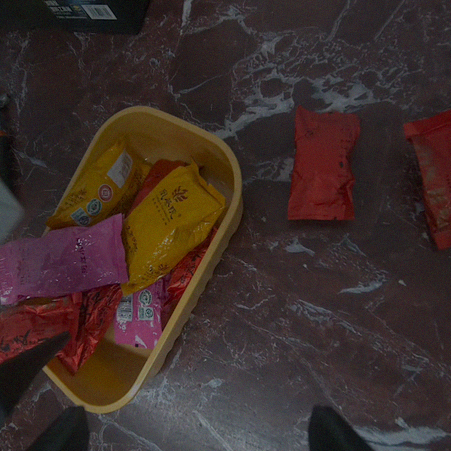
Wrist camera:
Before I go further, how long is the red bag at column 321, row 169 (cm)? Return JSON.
{"estimate_cm": 9.2}
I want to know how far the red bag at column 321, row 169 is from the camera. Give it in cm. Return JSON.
{"estimate_cm": 25.0}
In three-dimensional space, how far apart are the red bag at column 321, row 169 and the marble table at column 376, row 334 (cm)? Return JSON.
{"estimate_cm": 13.4}
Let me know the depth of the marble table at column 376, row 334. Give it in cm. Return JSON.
{"estimate_cm": 24.5}
